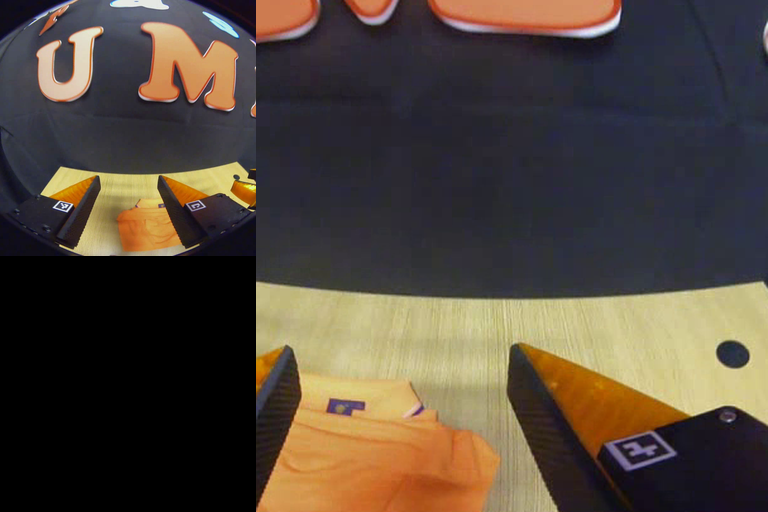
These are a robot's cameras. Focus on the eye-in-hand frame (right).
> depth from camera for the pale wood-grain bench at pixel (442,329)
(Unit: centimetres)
Its depth is about 50.1 centimetres.
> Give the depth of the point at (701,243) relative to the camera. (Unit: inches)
Its depth is about 19.2 inches.
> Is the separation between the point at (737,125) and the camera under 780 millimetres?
Yes.
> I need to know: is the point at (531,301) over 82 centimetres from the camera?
No.
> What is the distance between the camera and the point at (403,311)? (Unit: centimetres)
Its depth is about 51.9 centimetres.
